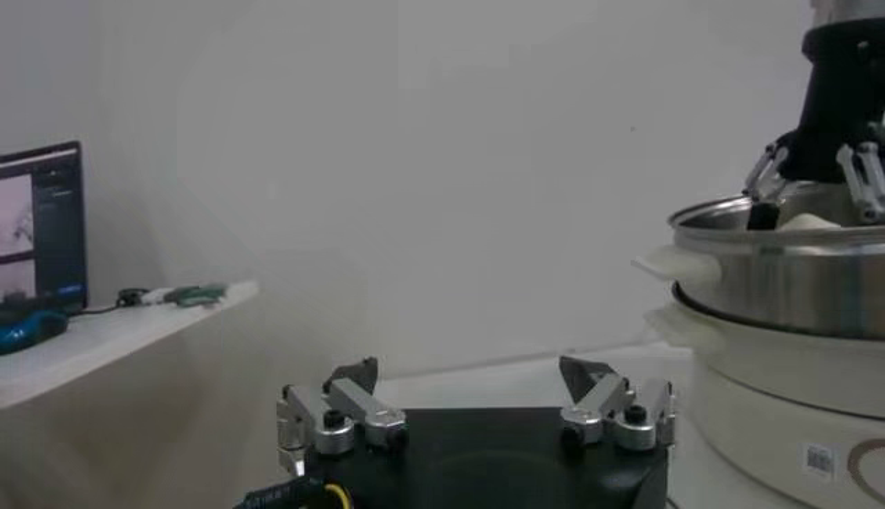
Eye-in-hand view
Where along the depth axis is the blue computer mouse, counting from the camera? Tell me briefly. 0.451 metres from the camera.
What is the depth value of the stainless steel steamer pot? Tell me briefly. I'd say 0.293 metres.
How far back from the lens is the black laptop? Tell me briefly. It's about 0.648 metres away.
